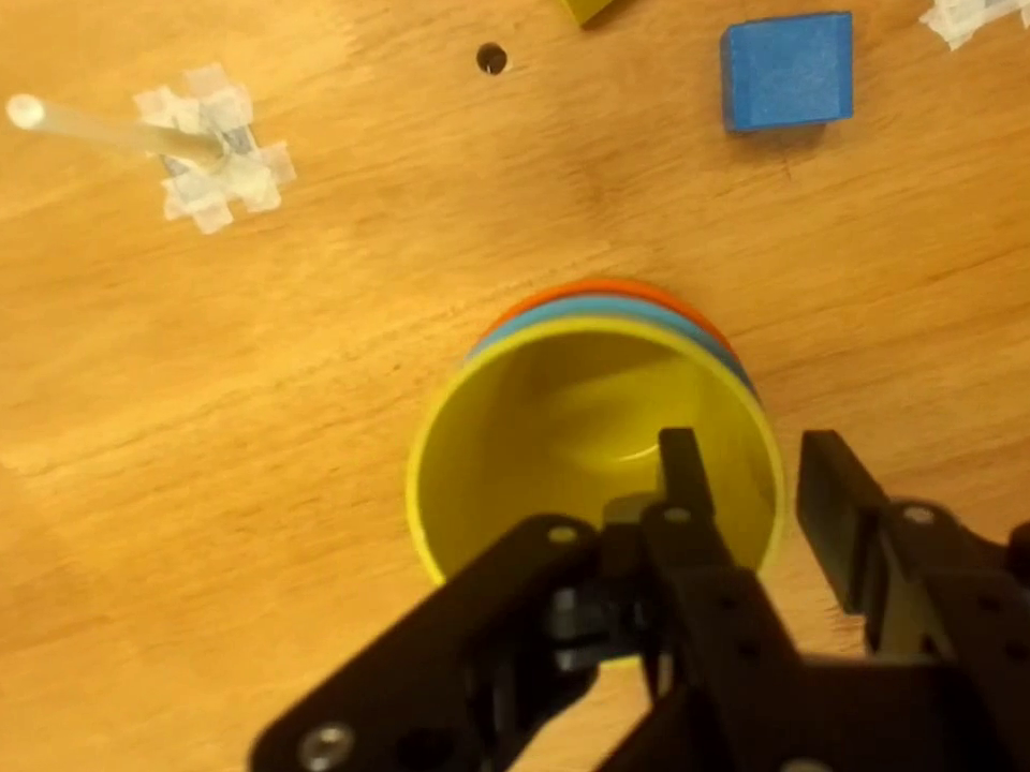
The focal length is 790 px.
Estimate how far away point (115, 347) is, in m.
0.289
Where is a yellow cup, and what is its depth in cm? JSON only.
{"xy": [536, 428], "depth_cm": 24.7}
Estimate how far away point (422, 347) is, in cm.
28.5
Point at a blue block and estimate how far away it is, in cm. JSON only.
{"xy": [790, 73], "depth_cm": 22.6}
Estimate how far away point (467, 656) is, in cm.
9.4
